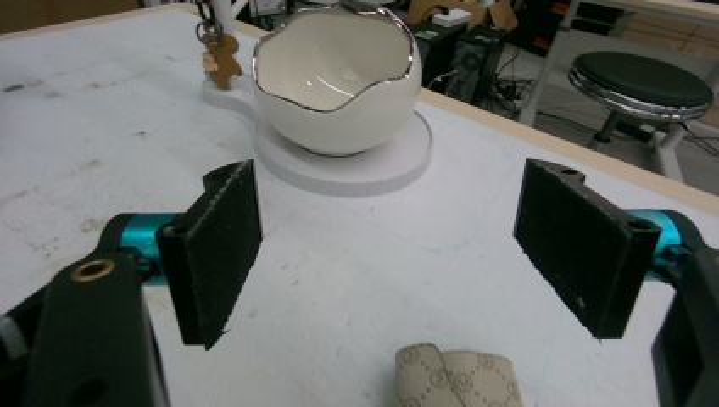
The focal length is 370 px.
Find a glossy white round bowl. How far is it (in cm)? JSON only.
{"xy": [336, 63], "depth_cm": 34.0}
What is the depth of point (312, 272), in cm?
23.7
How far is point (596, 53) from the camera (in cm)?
99.5
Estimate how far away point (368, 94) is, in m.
0.249
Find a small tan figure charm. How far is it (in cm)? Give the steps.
Position in the image: (221, 65)
Edge pixels: (221, 42), (224, 89)
Size in pixels = sqrt((224 - 221)^2 + (89 - 42)^2) = 47 px
Actual size ≈ 4.6 cm
Distance = focal length * actual size / size in pixels = 370 * 4.6 / 47 = 36.2 cm
